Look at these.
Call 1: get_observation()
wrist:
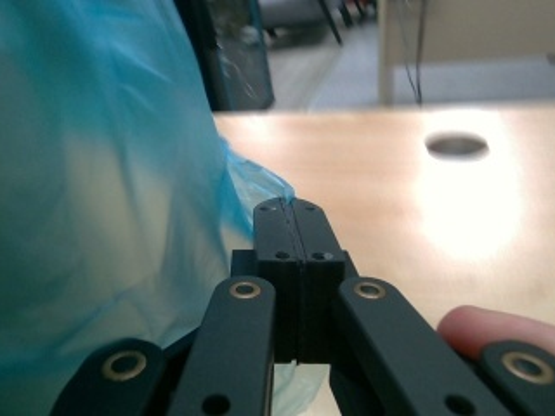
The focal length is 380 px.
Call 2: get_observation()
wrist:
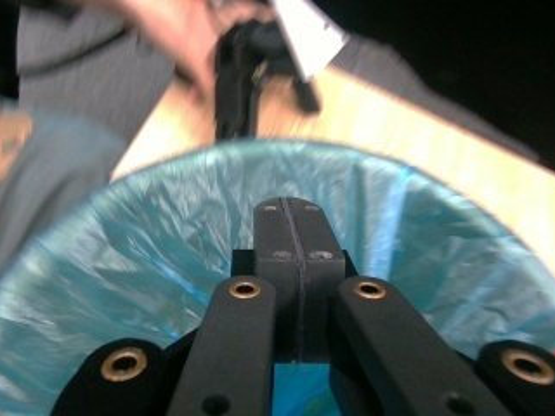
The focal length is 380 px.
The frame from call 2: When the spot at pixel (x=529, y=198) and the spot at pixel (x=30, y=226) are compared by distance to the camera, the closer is the spot at pixel (x=30, y=226).
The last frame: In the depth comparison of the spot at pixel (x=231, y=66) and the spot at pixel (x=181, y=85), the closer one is the spot at pixel (x=231, y=66).
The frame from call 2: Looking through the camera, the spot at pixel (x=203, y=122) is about 0.4 meters away.
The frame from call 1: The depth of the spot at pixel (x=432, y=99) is 2.0 meters.
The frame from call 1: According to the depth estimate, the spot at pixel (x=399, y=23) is 1.4 meters from the camera.
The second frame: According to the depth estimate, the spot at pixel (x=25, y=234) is 0.4 meters from the camera.
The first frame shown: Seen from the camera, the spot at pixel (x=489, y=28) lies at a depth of 1.3 meters.
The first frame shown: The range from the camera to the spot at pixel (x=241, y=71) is 1.7 meters.
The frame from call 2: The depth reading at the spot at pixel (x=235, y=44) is 0.3 meters.
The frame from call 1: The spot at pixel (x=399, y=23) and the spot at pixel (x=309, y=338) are 1.5 meters apart.
